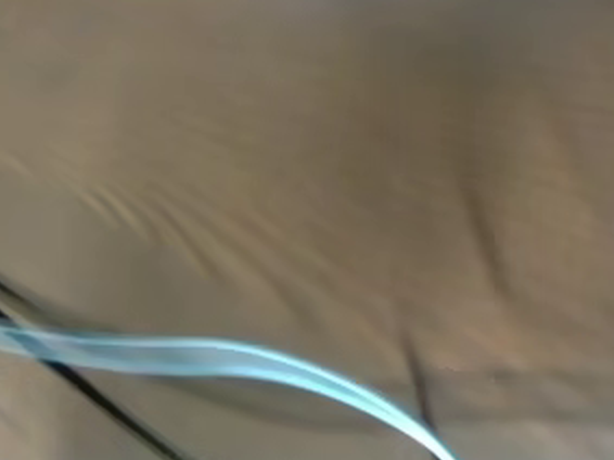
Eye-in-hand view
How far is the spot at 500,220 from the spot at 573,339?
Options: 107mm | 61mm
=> 61mm
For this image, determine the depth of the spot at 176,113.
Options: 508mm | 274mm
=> 508mm
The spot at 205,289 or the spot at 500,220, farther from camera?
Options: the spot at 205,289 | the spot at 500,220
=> the spot at 205,289
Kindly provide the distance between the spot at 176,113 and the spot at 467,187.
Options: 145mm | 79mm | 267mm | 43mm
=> 267mm
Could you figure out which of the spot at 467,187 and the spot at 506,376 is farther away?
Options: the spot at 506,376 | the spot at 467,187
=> the spot at 467,187
